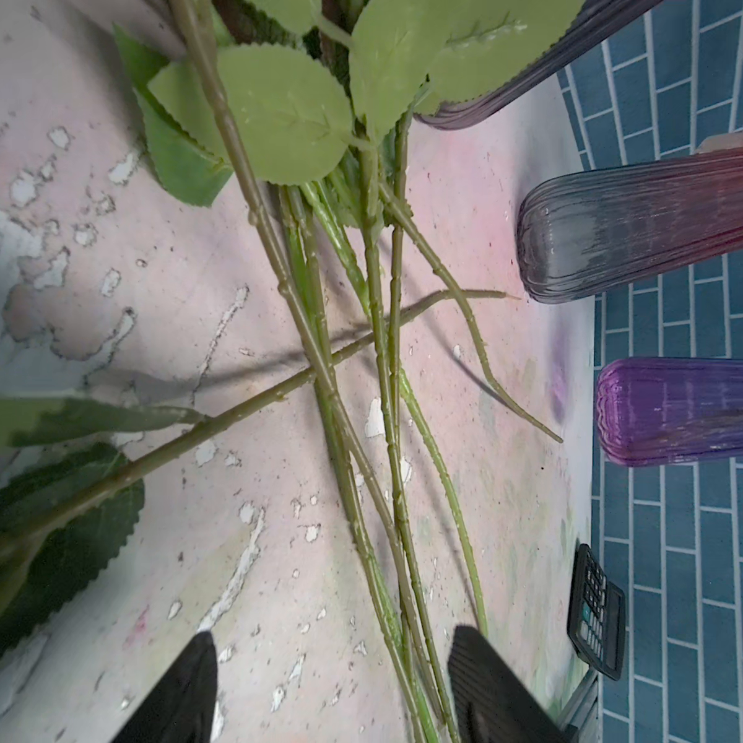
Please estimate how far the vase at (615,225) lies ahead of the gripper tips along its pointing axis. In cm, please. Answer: 29.1 cm
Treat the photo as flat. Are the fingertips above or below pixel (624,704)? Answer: above
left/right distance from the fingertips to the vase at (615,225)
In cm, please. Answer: 22.9 cm right
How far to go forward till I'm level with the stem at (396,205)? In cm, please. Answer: 10.5 cm
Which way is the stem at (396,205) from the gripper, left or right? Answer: right
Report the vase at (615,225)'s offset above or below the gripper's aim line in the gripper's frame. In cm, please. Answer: 5.9 cm up
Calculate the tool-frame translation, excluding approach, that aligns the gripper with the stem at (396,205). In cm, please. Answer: 2.5 cm right / 8.1 cm up
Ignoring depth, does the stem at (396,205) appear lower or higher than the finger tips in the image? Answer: higher
